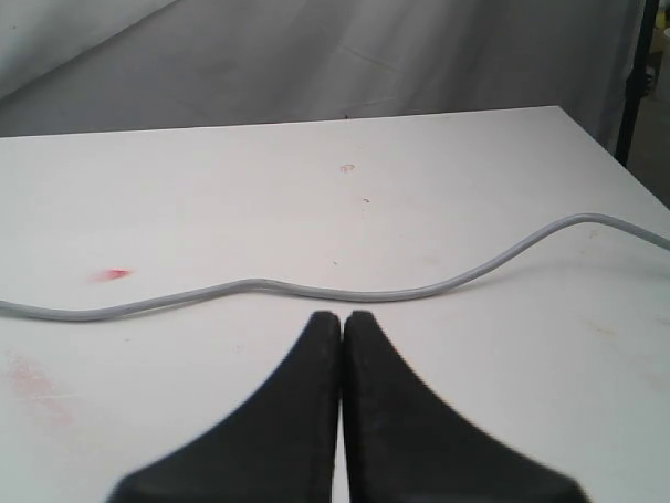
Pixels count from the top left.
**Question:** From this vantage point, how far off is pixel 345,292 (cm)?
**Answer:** 41.1

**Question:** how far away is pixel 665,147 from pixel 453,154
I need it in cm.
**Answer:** 212.3

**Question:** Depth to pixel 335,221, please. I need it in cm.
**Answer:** 49.2

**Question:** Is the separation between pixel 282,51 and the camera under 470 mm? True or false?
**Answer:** false

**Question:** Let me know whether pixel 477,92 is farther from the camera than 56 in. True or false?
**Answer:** false

